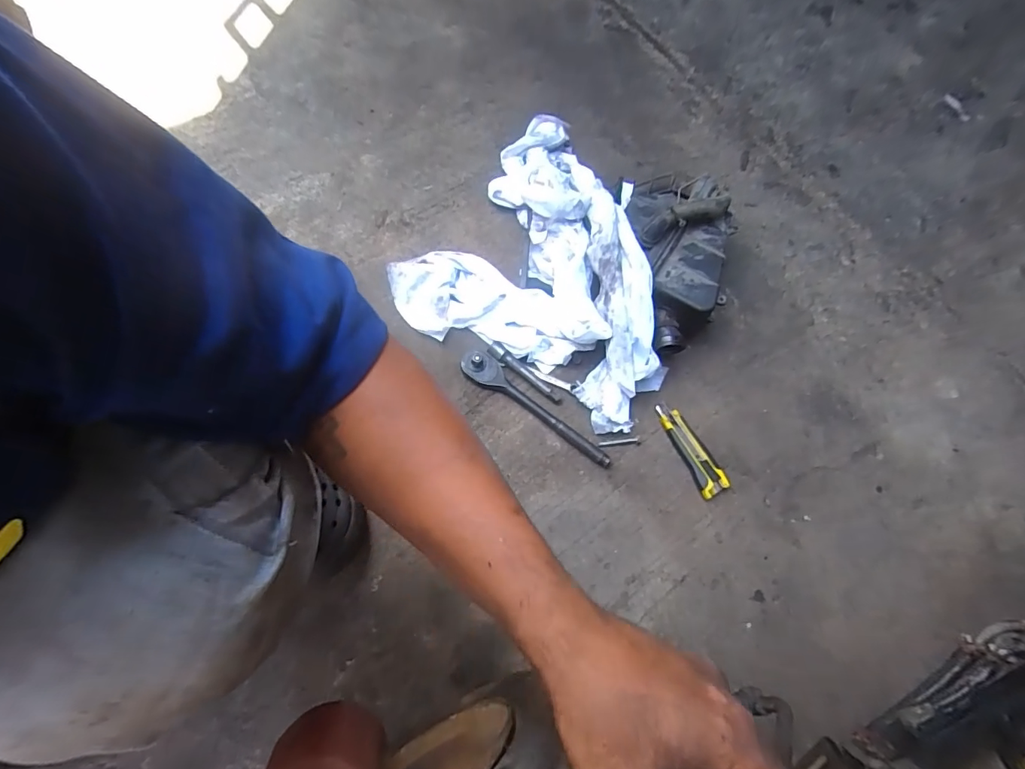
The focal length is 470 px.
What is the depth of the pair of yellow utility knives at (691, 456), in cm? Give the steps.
Edges: (660, 404), (714, 497)
Real span across the line of sight: about 15.1 cm
Apparent span = sqrt((714 - 660)^2 + (497 - 404)^2) = 108 px
Depth = focal length * real span / apparent span = 470 * 15.1 / 108 = 65.7 cm
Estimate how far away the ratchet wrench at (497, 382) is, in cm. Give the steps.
Edges: (464, 356), (610, 465)
Real span across the line of sight: about 25.3 cm
Apparent span = sqrt((610 - 464)^2 + (465 - 356)^2) = 182 px
Depth = focal length * real span / apparent span = 470 * 25.3 / 182 = 65.3 cm
